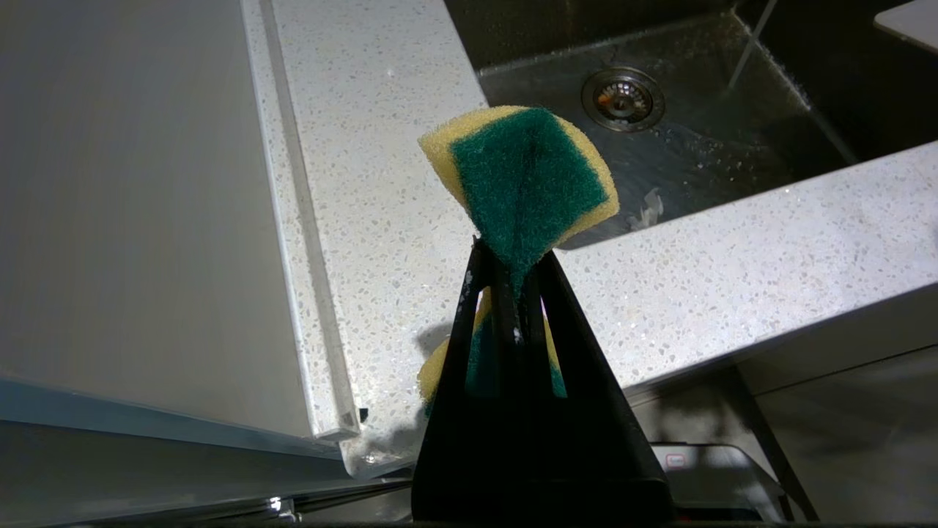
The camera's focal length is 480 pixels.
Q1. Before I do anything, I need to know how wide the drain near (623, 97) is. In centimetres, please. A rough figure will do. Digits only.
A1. 11

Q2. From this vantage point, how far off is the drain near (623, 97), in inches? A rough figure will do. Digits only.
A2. 26

